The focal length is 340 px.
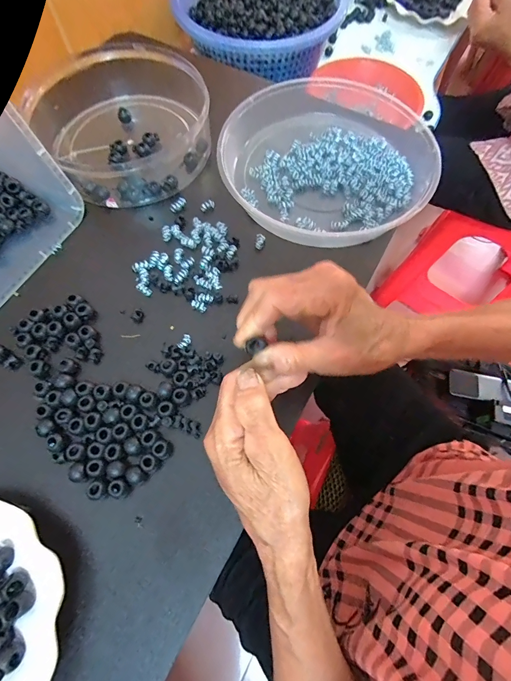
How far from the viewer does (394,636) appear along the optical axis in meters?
0.227

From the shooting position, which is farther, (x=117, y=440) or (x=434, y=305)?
(x=434, y=305)

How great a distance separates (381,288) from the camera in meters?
1.254

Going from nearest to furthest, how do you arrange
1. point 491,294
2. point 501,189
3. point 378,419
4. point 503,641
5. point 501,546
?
1. point 503,641
2. point 501,546
3. point 378,419
4. point 501,189
5. point 491,294

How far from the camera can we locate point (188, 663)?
2.976 ft

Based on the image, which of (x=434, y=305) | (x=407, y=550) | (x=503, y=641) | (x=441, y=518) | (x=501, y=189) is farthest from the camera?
(x=434, y=305)

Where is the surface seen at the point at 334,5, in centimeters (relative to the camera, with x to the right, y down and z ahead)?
(12.9, -54.6, 55.0)

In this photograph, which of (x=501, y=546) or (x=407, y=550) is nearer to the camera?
(x=501, y=546)

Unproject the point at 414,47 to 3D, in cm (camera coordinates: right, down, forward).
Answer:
(31.1, -57.3, 66.0)

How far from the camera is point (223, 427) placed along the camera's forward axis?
0.215 m

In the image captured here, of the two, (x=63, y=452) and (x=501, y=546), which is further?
(x=63, y=452)

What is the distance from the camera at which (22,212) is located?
1.174ft

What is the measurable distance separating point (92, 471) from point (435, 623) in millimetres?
253

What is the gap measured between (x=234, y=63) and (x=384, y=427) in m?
0.618

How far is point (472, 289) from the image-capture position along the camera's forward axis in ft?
3.984

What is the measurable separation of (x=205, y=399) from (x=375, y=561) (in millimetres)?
212

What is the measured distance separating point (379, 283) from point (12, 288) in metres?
1.162

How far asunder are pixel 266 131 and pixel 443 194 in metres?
0.505

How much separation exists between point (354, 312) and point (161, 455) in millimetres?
187

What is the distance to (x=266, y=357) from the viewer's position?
224mm

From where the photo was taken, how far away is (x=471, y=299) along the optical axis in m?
1.222

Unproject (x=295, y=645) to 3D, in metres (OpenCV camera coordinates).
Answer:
(0.025, 0.193, 0.213)

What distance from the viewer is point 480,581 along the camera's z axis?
20.1cm
